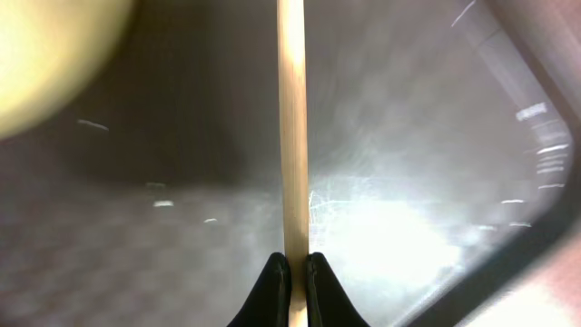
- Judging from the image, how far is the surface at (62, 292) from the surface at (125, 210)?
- approx 5.7 centimetres
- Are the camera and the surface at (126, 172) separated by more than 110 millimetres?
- Yep
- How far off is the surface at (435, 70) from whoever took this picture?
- 13.9 centimetres, roughly.
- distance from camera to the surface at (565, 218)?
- It's roughly 15.9 centimetres from the lens.
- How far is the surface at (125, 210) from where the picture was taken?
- It's 14.4 centimetres away.
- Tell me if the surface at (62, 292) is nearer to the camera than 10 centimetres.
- Nope
